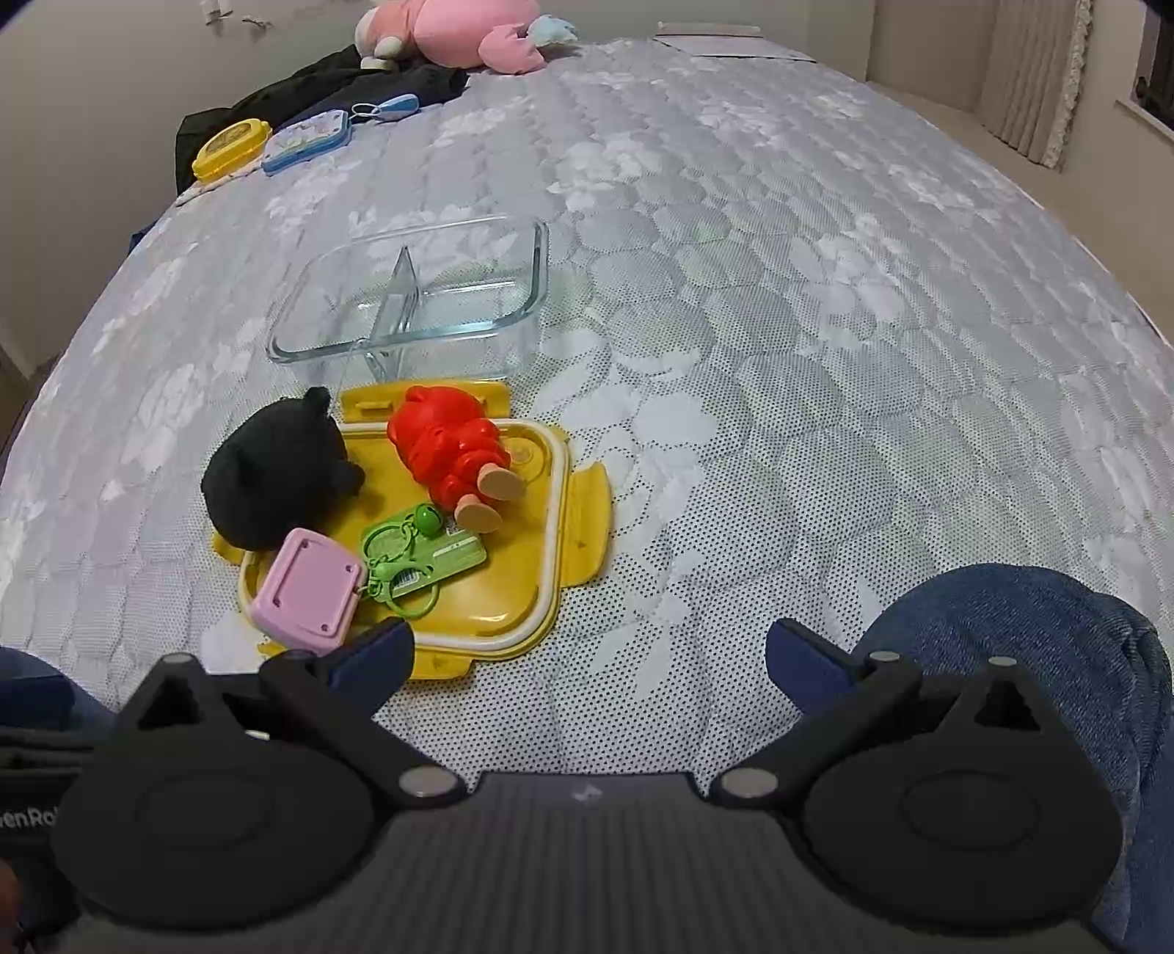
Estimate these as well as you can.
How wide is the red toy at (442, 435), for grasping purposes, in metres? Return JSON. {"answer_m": 0.045}
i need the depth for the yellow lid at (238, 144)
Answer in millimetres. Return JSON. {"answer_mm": 668}
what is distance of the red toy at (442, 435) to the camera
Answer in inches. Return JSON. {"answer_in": 9.8}
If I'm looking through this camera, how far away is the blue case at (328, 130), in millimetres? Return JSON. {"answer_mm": 650}
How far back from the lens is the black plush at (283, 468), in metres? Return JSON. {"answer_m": 0.244}
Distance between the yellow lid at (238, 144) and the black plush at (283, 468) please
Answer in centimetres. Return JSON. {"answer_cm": 87.1}
